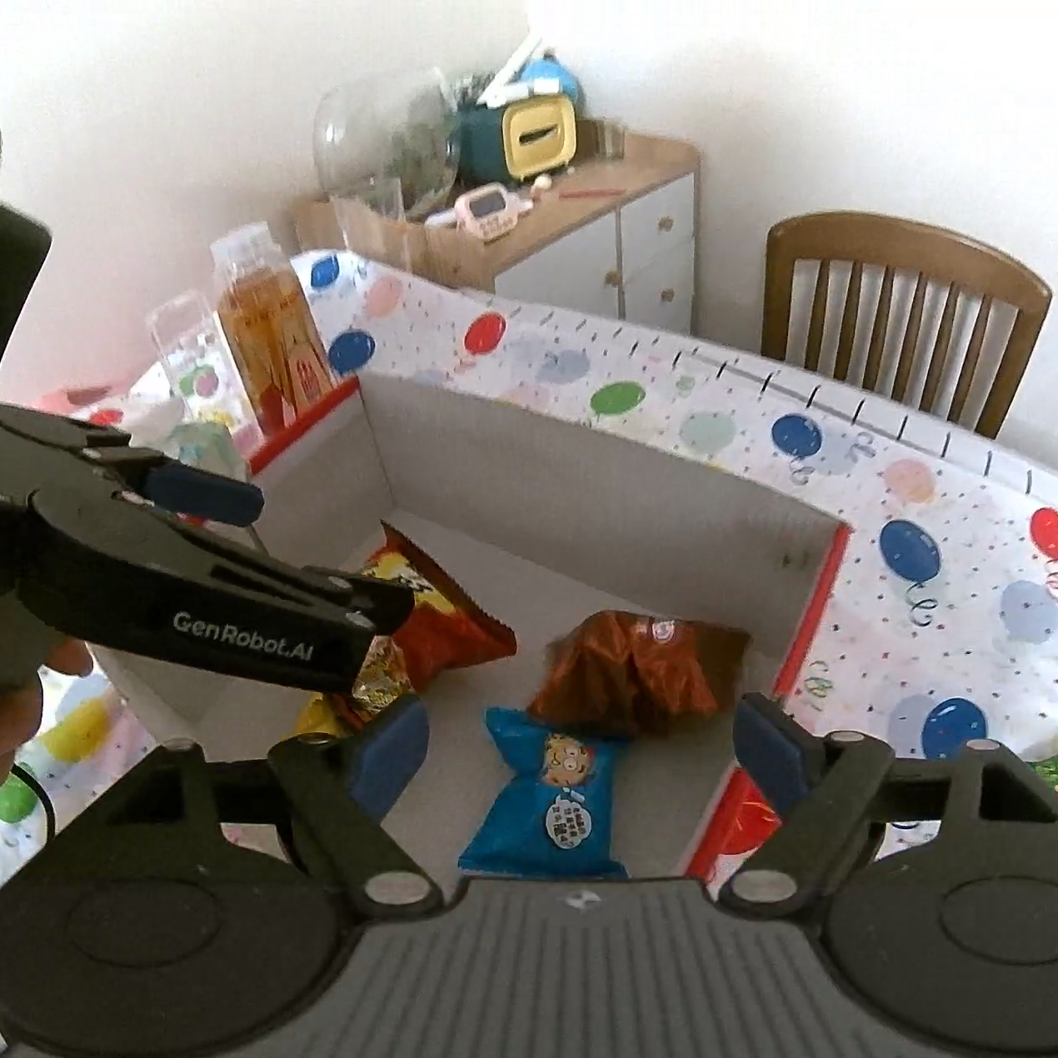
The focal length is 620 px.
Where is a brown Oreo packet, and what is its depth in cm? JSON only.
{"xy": [627, 675], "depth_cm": 26.1}
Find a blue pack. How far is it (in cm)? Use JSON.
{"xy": [548, 825], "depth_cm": 23.1}
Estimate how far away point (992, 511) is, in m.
0.38
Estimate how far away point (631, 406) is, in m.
0.47
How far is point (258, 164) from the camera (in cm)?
61.7
